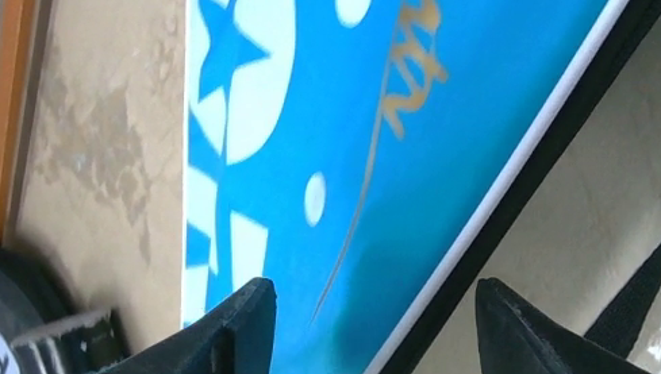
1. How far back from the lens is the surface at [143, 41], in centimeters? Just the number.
35.3
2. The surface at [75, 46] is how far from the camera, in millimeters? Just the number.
407
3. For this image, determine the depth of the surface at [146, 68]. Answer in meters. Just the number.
0.356
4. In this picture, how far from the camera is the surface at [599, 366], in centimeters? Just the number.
8.4
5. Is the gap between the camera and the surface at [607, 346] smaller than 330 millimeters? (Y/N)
Y
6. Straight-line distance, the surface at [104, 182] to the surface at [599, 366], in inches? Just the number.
15.4
